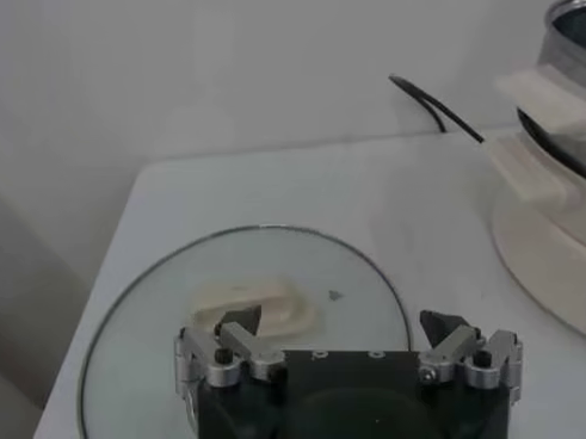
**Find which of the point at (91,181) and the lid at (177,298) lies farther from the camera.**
The point at (91,181)

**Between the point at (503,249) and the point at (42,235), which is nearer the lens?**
The point at (503,249)

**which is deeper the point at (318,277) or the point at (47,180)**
The point at (47,180)

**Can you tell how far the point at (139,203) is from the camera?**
51.0cm

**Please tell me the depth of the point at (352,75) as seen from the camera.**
52.6cm

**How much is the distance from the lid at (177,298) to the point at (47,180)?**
34.3cm

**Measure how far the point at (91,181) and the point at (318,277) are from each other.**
39.8cm

